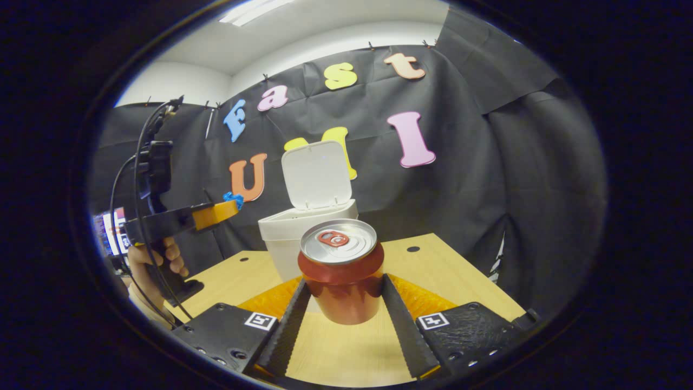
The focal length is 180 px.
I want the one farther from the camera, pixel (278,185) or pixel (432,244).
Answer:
pixel (278,185)
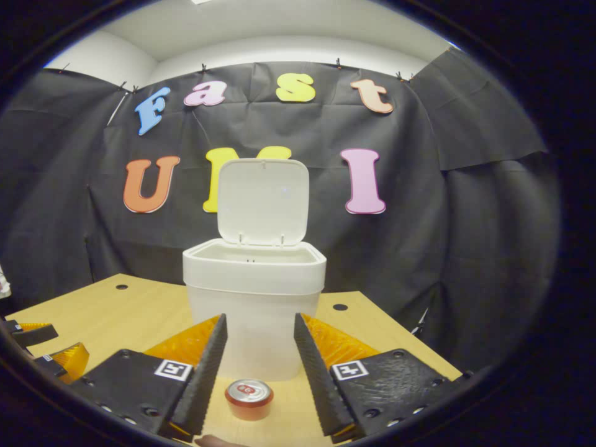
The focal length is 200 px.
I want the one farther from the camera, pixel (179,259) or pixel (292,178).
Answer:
pixel (179,259)
